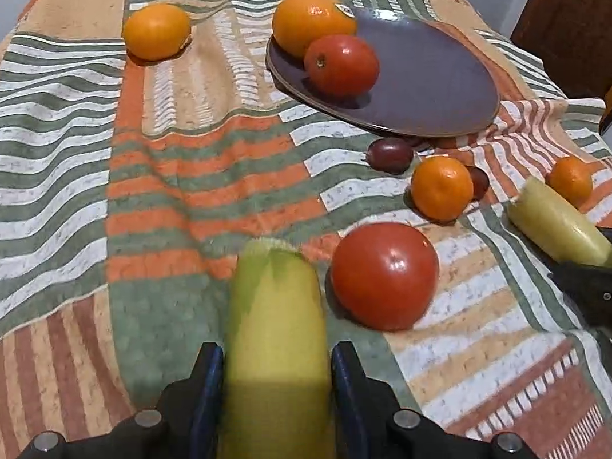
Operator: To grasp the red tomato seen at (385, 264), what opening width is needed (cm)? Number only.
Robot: 4.4
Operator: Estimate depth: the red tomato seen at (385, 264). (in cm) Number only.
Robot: 12.7
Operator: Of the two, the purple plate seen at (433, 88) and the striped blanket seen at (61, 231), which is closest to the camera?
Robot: striped blanket
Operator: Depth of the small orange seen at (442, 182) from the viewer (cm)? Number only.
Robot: 16.3
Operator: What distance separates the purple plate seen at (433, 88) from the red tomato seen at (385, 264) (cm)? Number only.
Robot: 20.8
